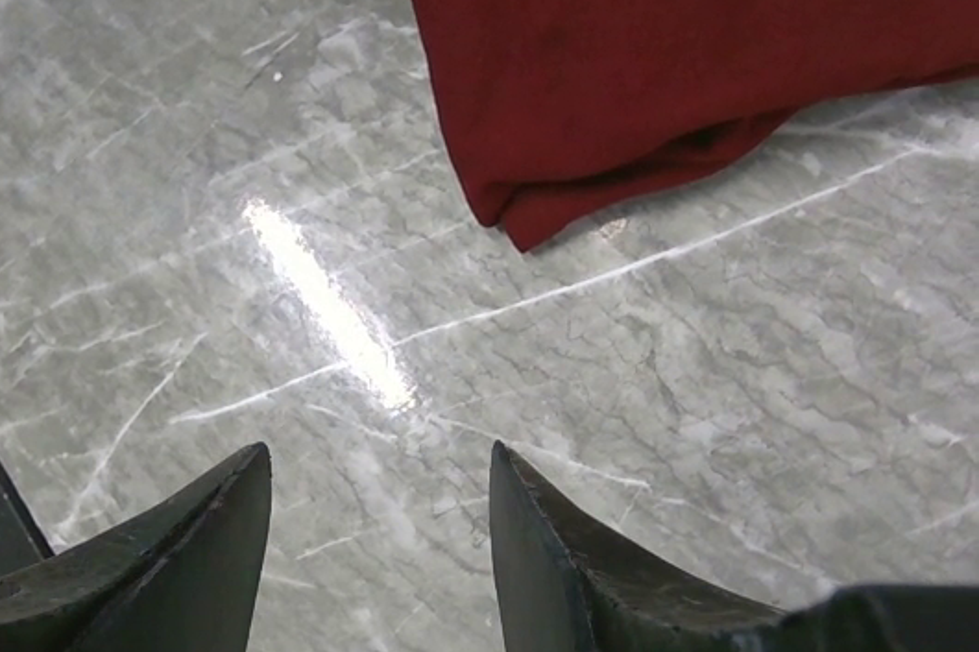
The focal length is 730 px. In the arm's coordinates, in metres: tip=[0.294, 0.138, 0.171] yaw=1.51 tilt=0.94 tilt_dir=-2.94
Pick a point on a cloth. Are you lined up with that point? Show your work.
Cloth: at (606, 69)
Spot straight below the gripper: (523, 428)
Error right in the image ≈ 0.036 m
Error up in the image ≈ 0.134 m
Image right, in the arm's axes = (cos(yaw), sin(yaw)) = (cos(1.51), sin(1.51)) = (0.061, 0.998)
Image up, in the arm's axes = (-sin(yaw), cos(yaw)) = (-0.998, 0.061)
Move = error right * image right + error up * image up = 0.036 * (0.061, 0.998) + 0.134 * (-0.998, 0.061) = (-0.132, 0.044) m
Target = tip + move = (0.294, 0.138) + (-0.132, 0.044) = (0.162, 0.182) m
Distance to move = sqrt((-0.132)^2 + 0.044^2) = 0.139 m
Lined up (within 0.02 m)? 0.139 >= 0.02, so no
